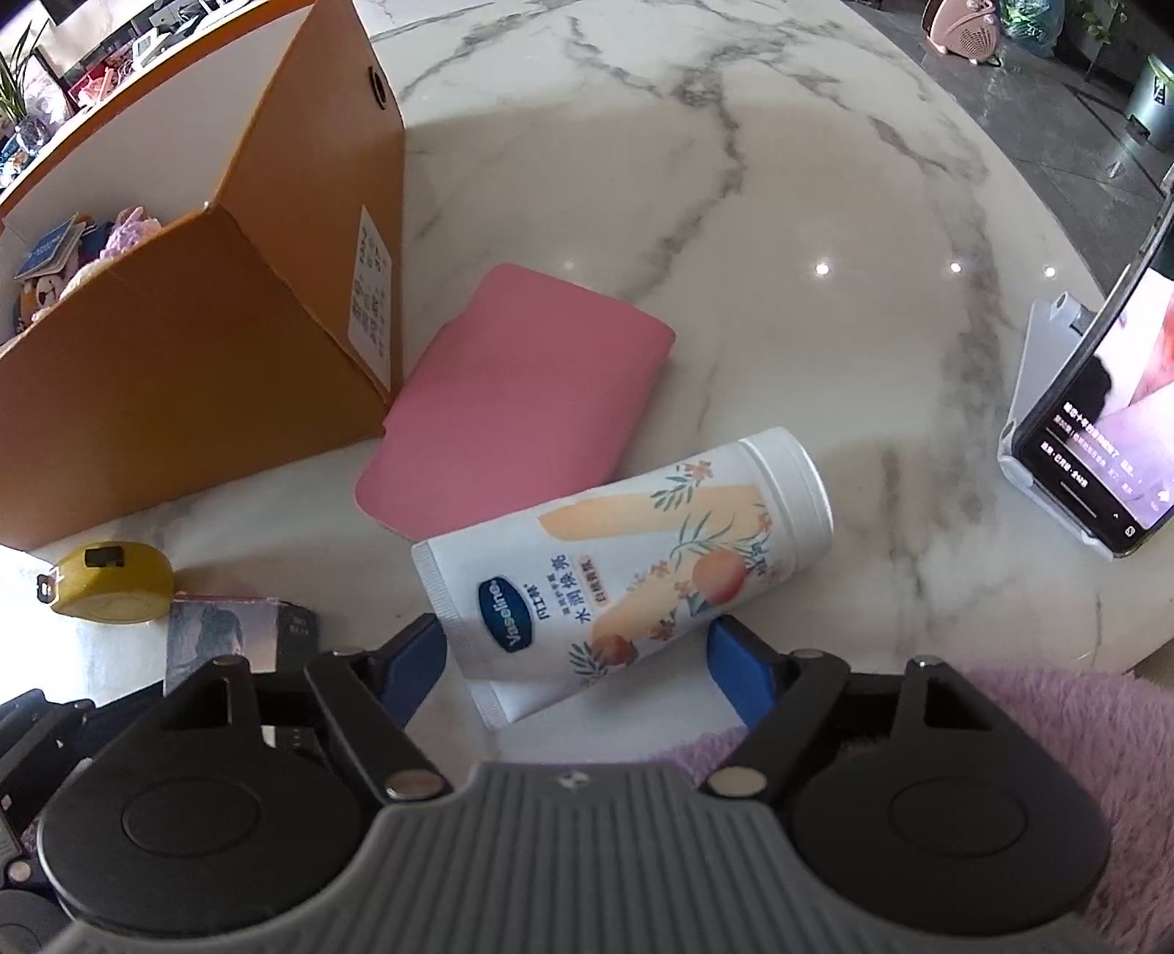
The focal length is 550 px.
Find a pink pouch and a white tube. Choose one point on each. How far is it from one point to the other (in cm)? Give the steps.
Pink pouch: pixel (519, 409), depth ≈ 16.9 cm
White tube: pixel (548, 597), depth ≈ 12.2 cm
Gap in the image plane ≈ 5.1 cm
Depth gap = 16.9 − 12.2 = 4.7 cm
Straight-line distance = √(gap in the image plane² + depth gap²) = √(5.1² + 4.7²) = 6.9 cm
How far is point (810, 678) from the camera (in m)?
0.082
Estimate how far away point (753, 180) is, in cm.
22.1
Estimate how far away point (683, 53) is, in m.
0.268
